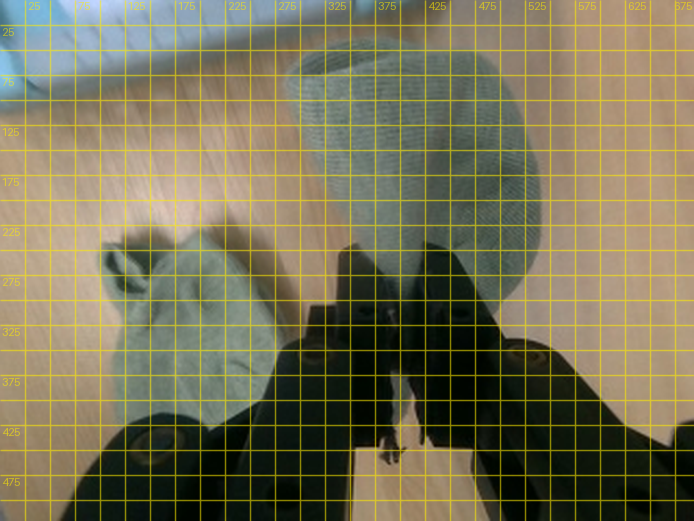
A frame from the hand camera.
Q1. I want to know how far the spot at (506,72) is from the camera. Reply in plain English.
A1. In camera coordinates, the spot at (506,72) has a depth of 18.9 cm.

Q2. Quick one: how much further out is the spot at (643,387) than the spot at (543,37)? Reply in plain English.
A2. The camera's distance to the spot at (643,387) is greater than its distance to the spot at (543,37) by 3.5 cm.

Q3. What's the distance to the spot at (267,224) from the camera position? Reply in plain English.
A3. The camera's distance to the spot at (267,224) comes out to 19.3 cm.

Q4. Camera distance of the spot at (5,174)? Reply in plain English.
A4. The spot at (5,174) is at a depth of 18.2 cm.

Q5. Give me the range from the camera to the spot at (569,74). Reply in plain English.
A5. Looking through the camera, the spot at (569,74) is about 19.1 cm away.

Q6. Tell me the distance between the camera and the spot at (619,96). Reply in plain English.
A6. The spot at (619,96) is at a depth of 19.4 cm.

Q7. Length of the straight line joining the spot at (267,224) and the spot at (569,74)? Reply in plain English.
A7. Measured in 3D, the distance from the spot at (267,224) to the spot at (569,74) is 13.7 cm.

